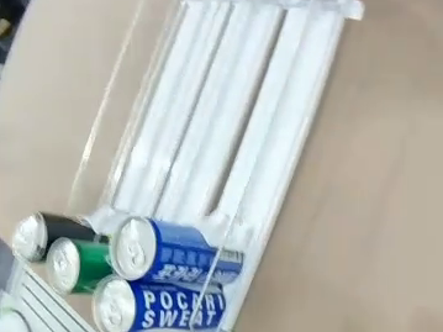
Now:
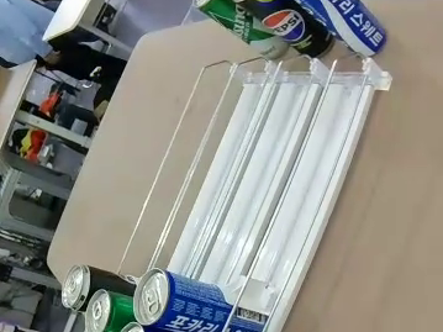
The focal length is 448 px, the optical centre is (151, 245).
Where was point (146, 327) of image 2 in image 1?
[132, 281]
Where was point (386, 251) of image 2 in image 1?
[369, 184]
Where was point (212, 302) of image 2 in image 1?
[196, 247]
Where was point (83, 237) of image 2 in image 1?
[7, 172]
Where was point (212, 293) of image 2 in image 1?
[193, 236]
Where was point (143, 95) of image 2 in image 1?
[63, 15]
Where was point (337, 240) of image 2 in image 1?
[313, 171]
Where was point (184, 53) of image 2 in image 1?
out of view
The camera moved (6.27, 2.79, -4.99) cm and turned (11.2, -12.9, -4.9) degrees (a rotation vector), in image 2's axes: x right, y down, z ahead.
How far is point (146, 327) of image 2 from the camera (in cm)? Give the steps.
In image 1: (132, 281)
Lens distortion: small
With the camera's turn undone = (132, 281) rotated by (-11.2, 12.9, 4.9) degrees = (228, 376)
Parallax in x = 228 - 146 = 82 px
Pixels from centre = 228 - 151 = 77 px
Depth = (focal length * move right - pixels from centre * move ahead) / parallax = (448 * 6.27 - 77 * (-4.99)) / 82 = (2808.96 - (-384.23)) / 82 = 3193.19 / 82 = 38.9 cm
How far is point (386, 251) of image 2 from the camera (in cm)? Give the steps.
In image 1: (369, 184)
Lens distortion: too large to triangulate
Depth: about 36.6 cm
